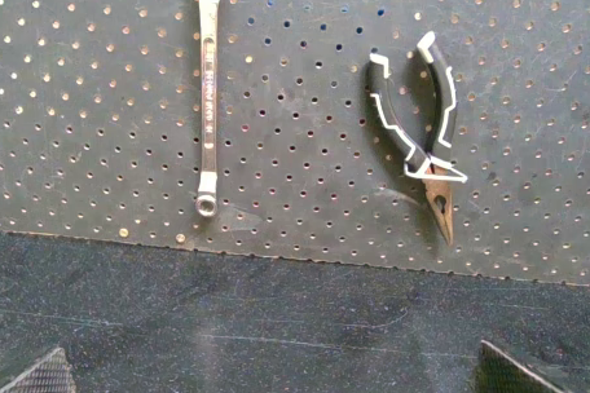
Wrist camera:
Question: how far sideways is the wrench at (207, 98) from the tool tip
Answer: Left: 0.058 m

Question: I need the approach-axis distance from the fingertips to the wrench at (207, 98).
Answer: 0.250 m

